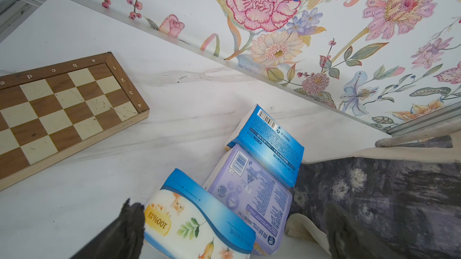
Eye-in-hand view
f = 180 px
Prompt: How far off is the wooden chessboard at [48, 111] from the hand's fingertips? Measure in centimeters. Just the number.
Response: 28.7

